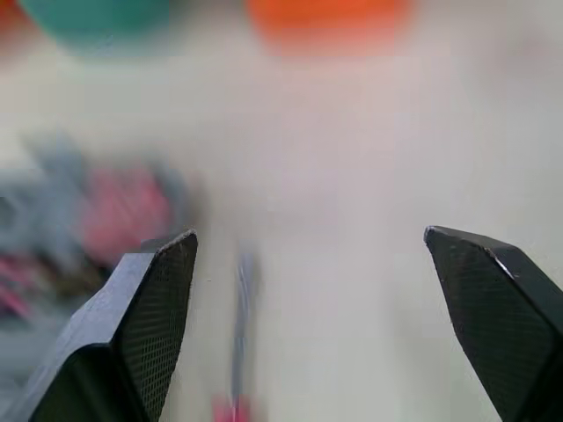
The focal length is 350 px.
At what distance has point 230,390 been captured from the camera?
0.182 meters

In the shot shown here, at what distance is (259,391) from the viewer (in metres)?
0.179

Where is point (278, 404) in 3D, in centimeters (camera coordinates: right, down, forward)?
(-0.2, 9.8, 17.4)

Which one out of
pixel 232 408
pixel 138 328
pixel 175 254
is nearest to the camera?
pixel 138 328

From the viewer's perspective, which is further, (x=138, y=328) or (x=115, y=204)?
(x=115, y=204)

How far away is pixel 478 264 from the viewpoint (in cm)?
7.6

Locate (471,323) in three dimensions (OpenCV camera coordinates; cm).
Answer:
(4.4, 2.6, 7.9)

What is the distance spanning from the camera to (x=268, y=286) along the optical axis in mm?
207

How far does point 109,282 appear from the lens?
6.6cm

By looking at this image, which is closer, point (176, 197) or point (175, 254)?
point (175, 254)

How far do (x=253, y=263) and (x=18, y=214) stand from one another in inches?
7.47

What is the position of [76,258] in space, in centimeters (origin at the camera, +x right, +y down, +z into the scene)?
(-13.7, 3.1, 22.7)

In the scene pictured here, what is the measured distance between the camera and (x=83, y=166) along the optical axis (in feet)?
0.844

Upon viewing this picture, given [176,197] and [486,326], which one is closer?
[486,326]

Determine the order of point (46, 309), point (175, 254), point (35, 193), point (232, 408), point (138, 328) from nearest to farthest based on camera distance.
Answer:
point (138, 328) → point (175, 254) → point (232, 408) → point (46, 309) → point (35, 193)

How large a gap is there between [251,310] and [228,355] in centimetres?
2.7

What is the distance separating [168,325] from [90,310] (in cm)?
1.9

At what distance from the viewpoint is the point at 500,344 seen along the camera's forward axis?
6.9 centimetres

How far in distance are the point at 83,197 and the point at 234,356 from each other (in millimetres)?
164

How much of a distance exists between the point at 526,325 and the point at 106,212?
0.243 m

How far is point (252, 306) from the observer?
0.667 ft

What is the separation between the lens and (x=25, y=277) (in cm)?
22.6
